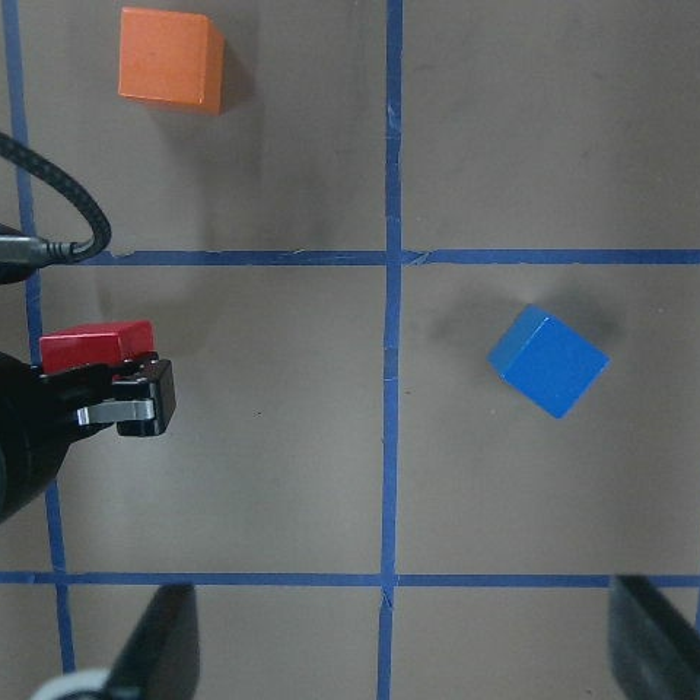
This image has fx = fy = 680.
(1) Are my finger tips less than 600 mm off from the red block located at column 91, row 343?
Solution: yes
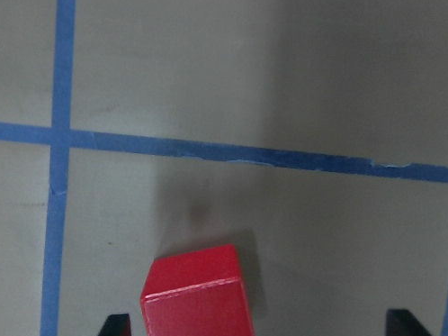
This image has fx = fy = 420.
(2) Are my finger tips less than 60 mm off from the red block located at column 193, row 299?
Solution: yes
